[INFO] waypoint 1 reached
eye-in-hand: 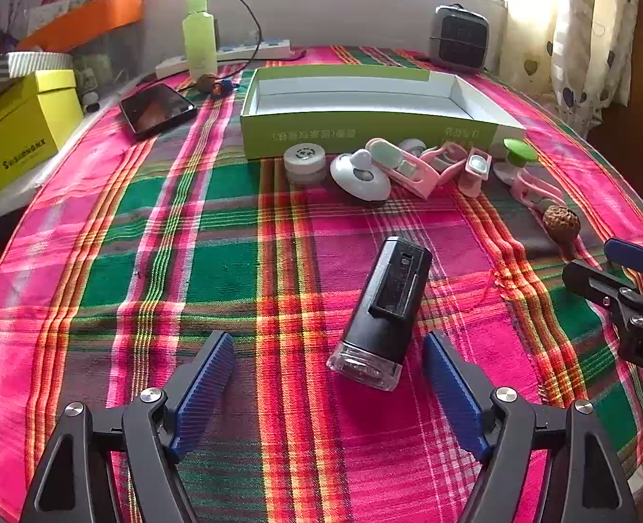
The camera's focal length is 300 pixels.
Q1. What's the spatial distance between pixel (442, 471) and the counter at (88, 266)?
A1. Roughly 22.1 cm in a straight line.

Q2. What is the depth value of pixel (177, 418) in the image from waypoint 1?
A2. Depth: 6.4 cm.

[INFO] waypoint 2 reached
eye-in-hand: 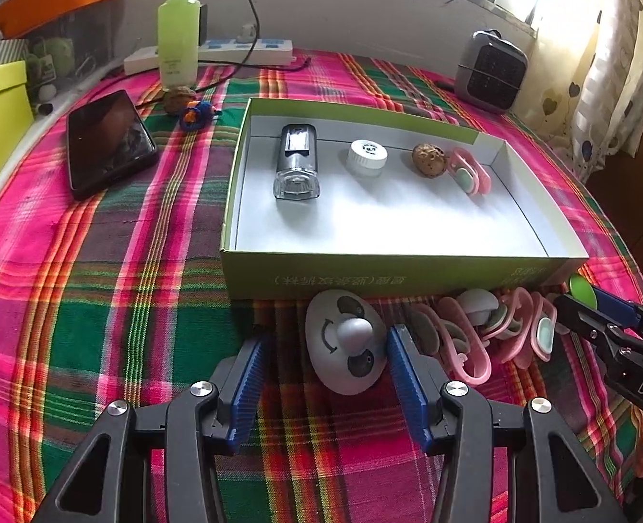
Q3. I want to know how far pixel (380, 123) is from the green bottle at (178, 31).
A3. Looks like 23.7 cm.

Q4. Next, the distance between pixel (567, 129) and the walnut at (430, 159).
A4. Best guess: 73.3 cm.

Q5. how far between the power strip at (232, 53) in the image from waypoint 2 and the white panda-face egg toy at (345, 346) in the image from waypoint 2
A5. Somewhere around 39.9 cm.

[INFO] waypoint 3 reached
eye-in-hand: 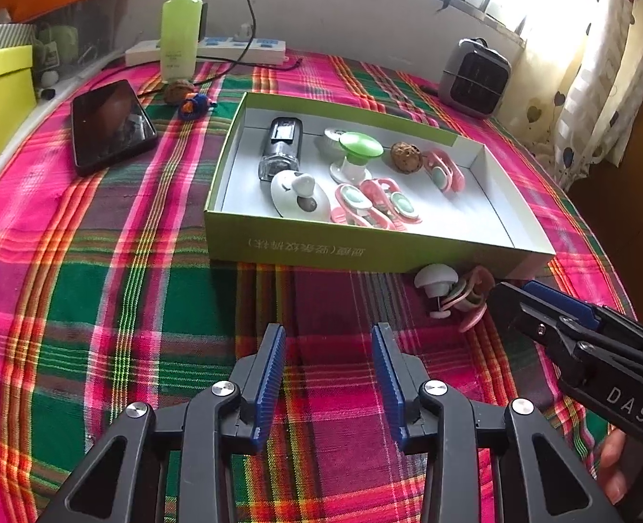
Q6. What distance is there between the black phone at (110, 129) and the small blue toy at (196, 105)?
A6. I get 8.3 cm.

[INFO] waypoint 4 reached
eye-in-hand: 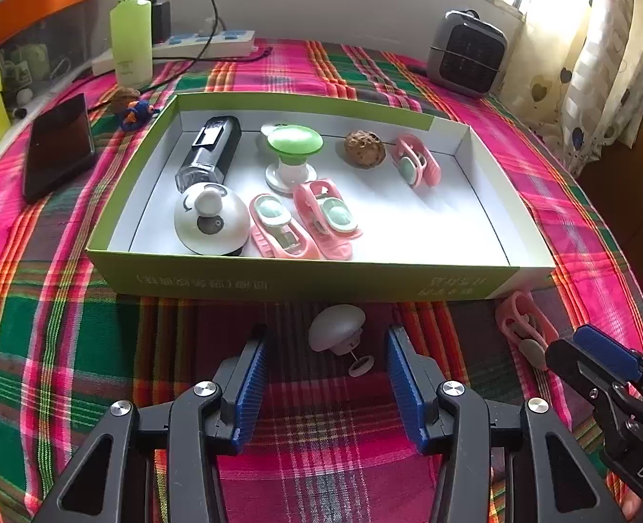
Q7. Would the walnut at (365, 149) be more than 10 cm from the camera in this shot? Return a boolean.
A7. True

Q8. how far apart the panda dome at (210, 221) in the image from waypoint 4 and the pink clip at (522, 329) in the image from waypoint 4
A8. Roughly 18.0 cm.

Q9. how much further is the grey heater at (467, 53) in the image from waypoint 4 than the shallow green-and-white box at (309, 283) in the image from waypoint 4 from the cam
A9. It's 19.3 cm deeper.

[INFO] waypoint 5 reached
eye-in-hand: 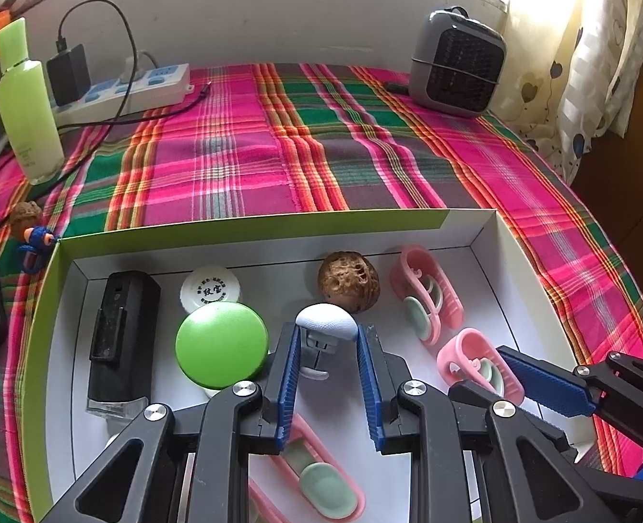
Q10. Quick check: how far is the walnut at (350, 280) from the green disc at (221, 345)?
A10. roughly 5.9 cm

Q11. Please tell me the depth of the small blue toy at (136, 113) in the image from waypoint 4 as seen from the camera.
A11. It's 19.3 cm away.

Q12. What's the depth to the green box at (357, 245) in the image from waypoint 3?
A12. Looks like 14.9 cm.

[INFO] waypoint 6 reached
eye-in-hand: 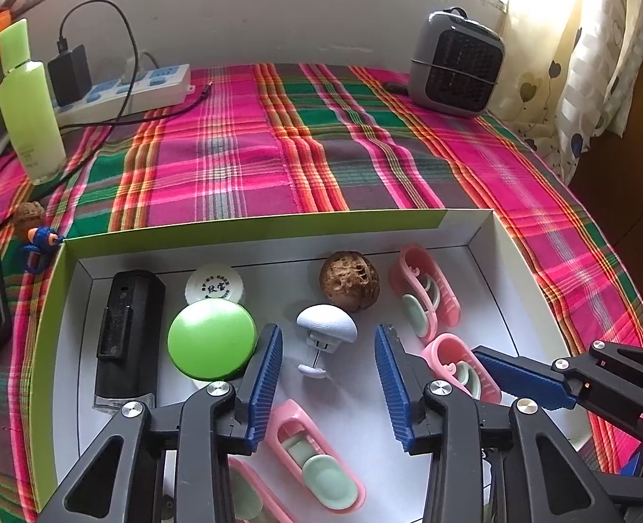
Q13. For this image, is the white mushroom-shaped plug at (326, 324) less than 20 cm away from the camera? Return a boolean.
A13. True

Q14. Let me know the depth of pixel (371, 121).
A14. 27.2 cm, roughly.

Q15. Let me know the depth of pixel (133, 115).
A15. Around 24.1 cm.

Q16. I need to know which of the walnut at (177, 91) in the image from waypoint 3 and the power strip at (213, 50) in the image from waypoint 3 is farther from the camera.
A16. The power strip is further away.

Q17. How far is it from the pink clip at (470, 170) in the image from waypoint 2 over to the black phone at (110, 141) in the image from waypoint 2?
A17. Around 29.7 cm.

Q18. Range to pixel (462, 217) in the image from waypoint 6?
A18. Roughly 15.6 cm from the viewpoint.

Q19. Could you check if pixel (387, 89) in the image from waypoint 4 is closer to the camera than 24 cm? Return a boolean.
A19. False

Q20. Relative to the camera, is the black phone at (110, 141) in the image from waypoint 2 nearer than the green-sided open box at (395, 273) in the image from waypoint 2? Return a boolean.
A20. False

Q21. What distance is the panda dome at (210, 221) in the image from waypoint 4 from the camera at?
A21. Around 13.3 cm.

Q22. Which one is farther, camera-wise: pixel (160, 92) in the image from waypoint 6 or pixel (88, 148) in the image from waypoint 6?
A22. Pixel (160, 92) in the image from waypoint 6 is further away.

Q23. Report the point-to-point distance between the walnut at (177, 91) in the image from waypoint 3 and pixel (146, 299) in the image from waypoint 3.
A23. Roughly 21.2 cm in a straight line.

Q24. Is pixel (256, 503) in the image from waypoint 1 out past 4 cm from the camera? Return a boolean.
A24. True

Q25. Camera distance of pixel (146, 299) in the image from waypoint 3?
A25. Estimated at 13.1 cm.

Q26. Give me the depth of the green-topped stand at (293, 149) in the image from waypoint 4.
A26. That's 15.6 cm.

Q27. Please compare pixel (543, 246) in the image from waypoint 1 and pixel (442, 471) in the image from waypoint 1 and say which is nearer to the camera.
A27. Pixel (442, 471) in the image from waypoint 1 is closest.

